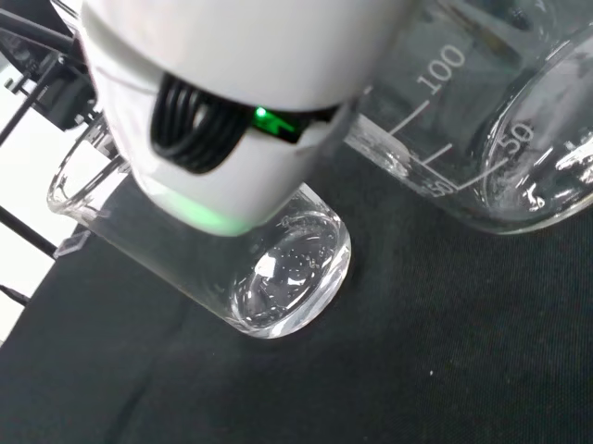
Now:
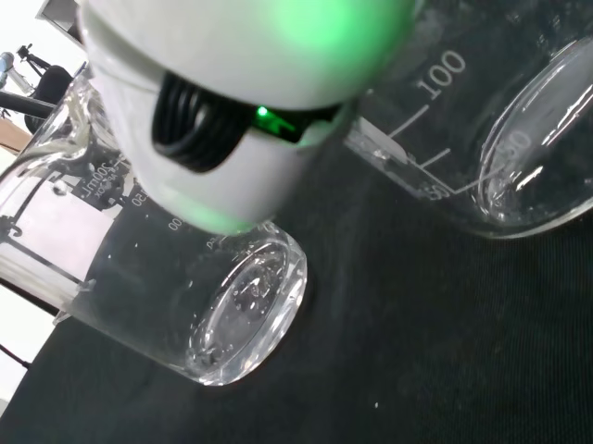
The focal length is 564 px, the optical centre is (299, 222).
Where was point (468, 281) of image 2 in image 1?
[513, 278]
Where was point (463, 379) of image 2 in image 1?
[511, 359]
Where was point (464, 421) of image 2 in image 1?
[512, 392]
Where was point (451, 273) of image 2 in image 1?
[497, 269]
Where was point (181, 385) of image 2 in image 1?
[220, 333]
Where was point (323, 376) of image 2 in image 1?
[375, 343]
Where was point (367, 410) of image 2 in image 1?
[422, 375]
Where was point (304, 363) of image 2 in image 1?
[354, 329]
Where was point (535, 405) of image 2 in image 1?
[574, 386]
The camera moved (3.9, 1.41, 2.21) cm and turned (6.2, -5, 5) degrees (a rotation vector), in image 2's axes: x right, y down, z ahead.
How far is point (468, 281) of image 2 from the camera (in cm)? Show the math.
Match in image 1: (513, 278)
Lens distortion: small
With the camera's turn undone = (513, 278) rotated by (-6.2, 5, -5) degrees = (582, 322)
Disparity in x = 582 - 468 = 114 px
Pixels from centre = 582 - 299 = 283 px
Depth = (focal length × move right - pixels from centre × move ahead) / disparity = (564 × 3.9 - 283 × 2.21) / 114 = (2199.6 - 625.43) / 114 = 1574.17 / 114 = 13.8 cm
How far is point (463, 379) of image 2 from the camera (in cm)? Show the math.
Match in image 1: (511, 359)
Lens distortion: small
With the camera's turn undone = (511, 359) rotated by (-6.2, 5, -5) degrees = (592, 410)
Disparity in x = 592 - 463 = 129 px
Pixels from centre = 592 - 299 = 293 px
Depth = (focal length × move right - pixels from centre × move ahead) / disparity = (564 × 3.9 - 293 × 2.21) / 129 = (2199.6 - 647.53) / 129 = 1552.07 / 129 = 12.0 cm
